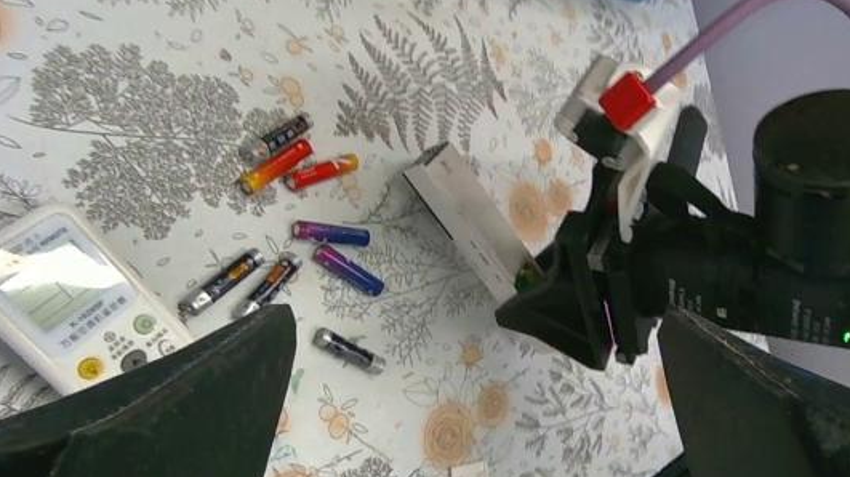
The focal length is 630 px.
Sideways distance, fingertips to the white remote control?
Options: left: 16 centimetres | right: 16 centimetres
left: 16 centimetres

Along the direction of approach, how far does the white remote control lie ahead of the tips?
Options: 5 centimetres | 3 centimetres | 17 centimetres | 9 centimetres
5 centimetres

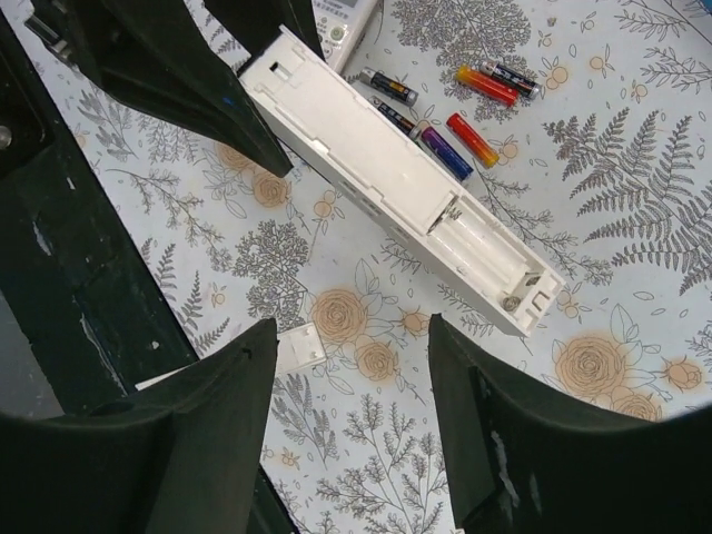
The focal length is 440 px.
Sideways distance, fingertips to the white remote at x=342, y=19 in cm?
left: 1 centimetre

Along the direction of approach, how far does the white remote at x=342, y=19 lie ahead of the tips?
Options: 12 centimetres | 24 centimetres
24 centimetres

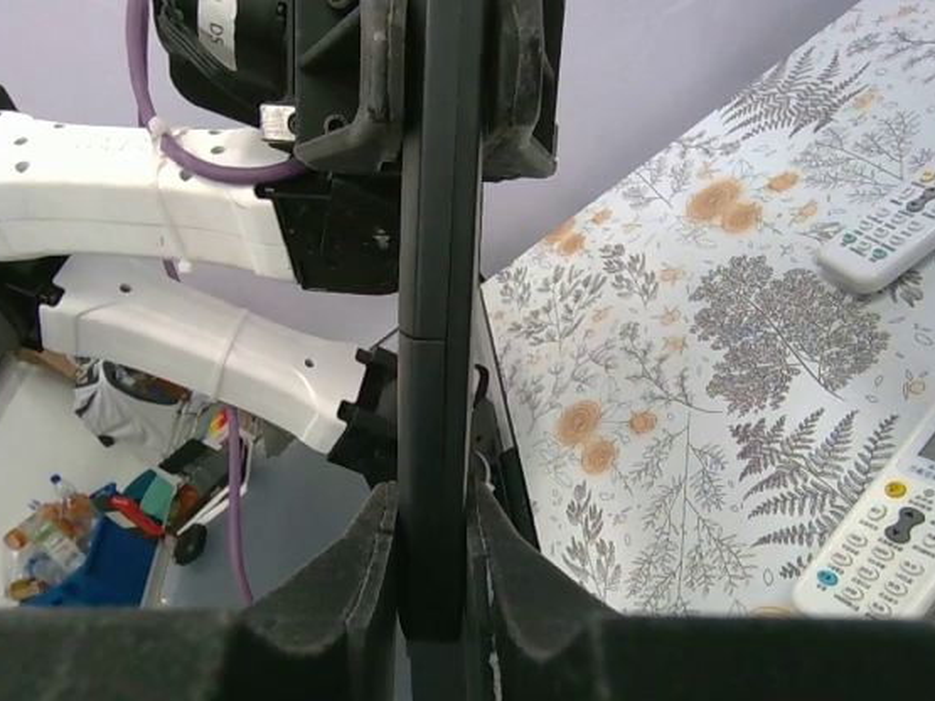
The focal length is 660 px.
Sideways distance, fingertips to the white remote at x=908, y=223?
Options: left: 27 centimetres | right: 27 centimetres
right: 27 centimetres

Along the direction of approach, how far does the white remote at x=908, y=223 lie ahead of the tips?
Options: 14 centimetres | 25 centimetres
25 centimetres

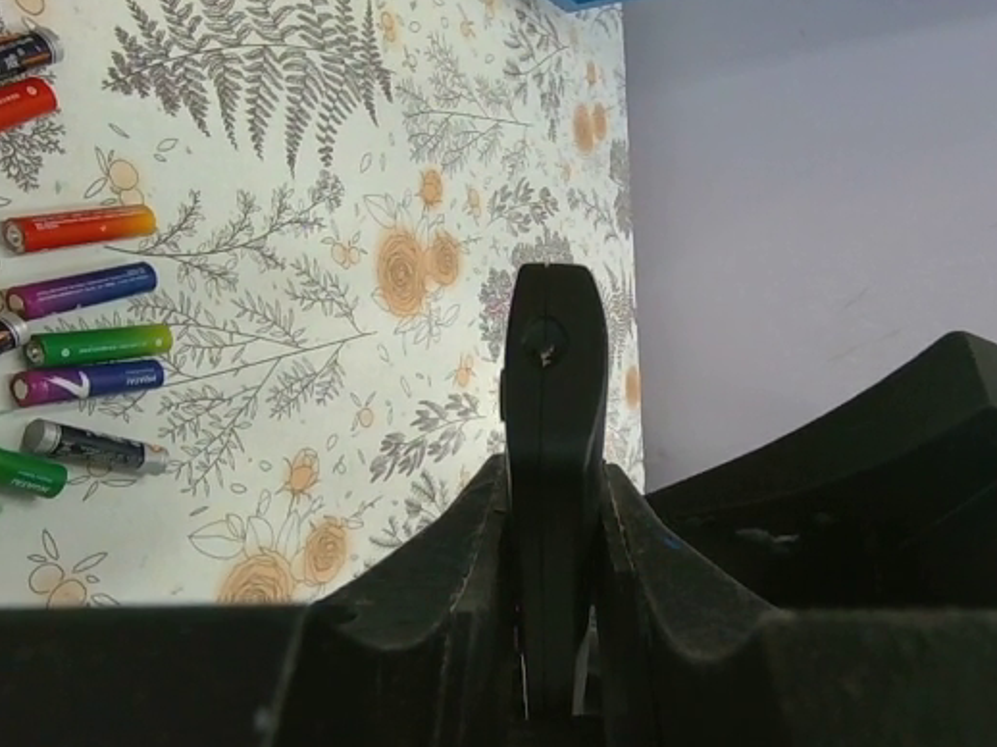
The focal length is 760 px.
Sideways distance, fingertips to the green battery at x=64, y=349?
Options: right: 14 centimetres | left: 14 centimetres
left: 14 centimetres

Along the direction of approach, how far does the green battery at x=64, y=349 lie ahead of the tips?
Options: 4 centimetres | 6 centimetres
6 centimetres

